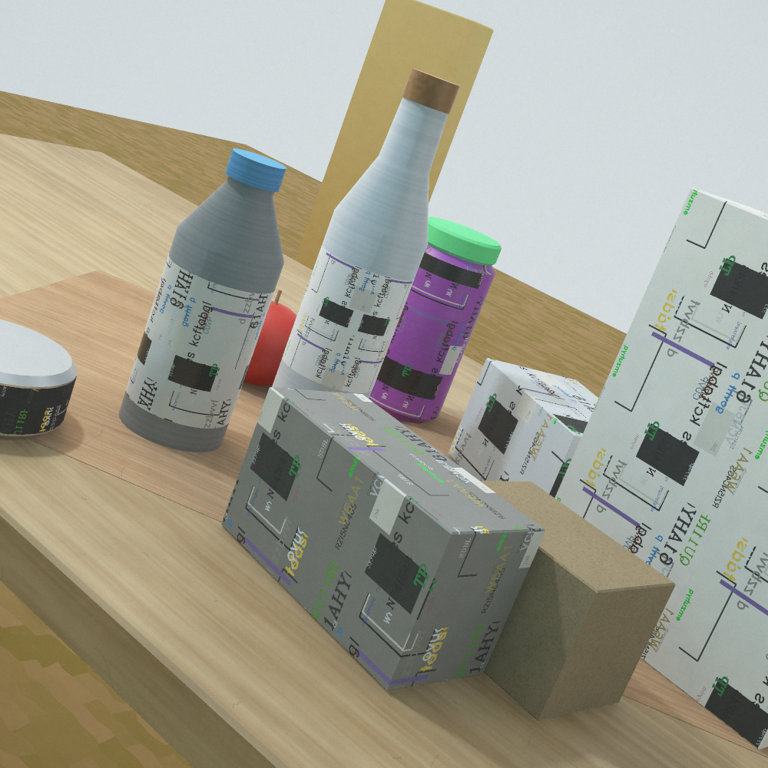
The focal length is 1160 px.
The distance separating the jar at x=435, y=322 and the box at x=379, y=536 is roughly 33.2 cm.
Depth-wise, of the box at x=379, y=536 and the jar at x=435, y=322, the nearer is the box.
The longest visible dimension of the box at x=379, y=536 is 14.6 cm.
